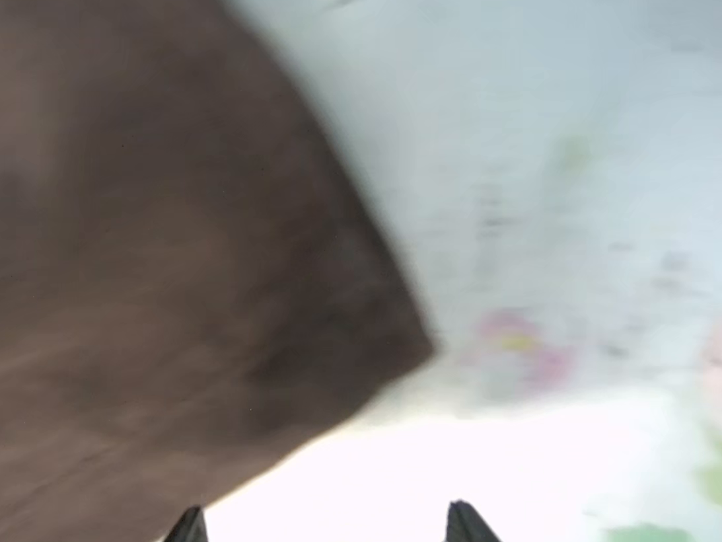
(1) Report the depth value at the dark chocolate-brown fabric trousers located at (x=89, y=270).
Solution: 10.1 cm
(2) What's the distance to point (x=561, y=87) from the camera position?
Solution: 10.9 cm
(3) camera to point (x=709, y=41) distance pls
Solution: 11.0 cm
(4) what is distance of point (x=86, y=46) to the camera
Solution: 9.3 cm
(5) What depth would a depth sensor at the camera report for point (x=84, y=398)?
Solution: 10.6 cm
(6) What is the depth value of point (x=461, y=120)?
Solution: 10.8 cm
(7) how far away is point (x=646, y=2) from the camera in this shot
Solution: 10.7 cm
